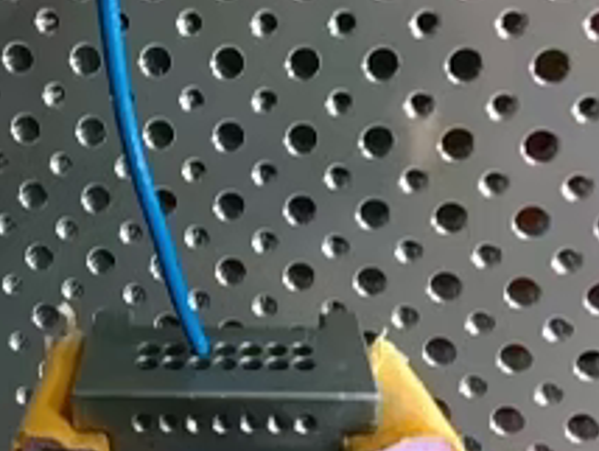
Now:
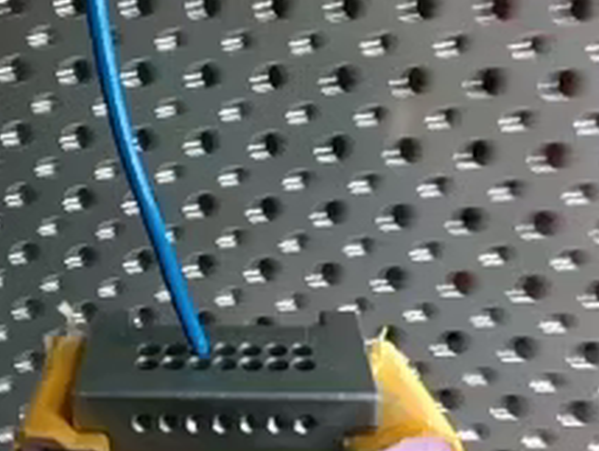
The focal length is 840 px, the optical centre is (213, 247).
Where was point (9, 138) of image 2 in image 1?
[82, 135]
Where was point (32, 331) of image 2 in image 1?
hidden
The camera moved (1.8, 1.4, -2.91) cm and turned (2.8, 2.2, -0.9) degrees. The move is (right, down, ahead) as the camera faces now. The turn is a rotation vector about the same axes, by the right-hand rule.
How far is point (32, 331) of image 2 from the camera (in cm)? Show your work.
Match in image 1: hidden, so can't triangulate
Depth by eye ≈ 29.0 cm
